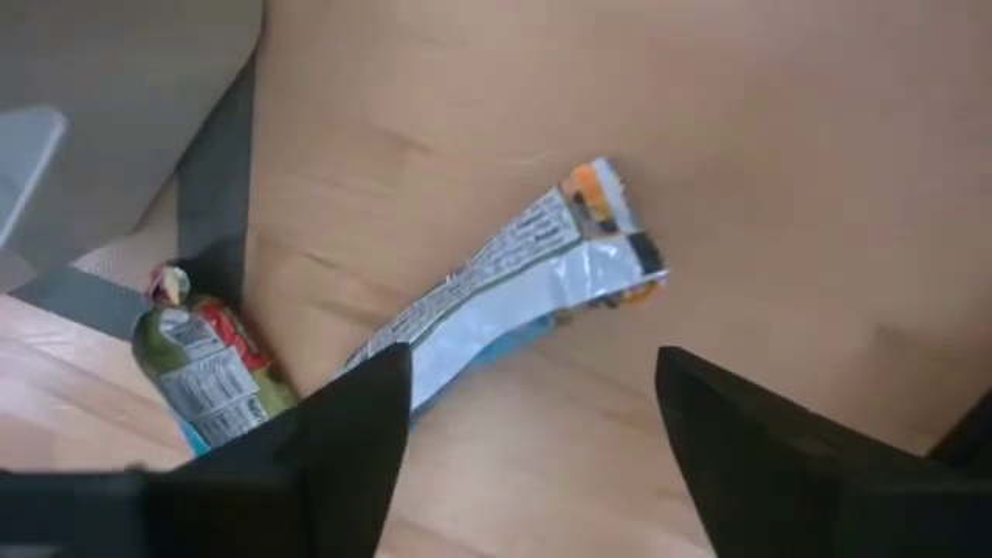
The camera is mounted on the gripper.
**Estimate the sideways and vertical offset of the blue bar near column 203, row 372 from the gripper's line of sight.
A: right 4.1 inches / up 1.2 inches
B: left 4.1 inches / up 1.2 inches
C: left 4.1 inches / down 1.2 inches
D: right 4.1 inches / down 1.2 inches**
C

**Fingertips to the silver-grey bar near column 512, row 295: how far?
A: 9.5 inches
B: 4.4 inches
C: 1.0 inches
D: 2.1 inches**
C

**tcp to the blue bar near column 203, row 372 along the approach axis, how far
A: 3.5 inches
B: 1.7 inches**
B

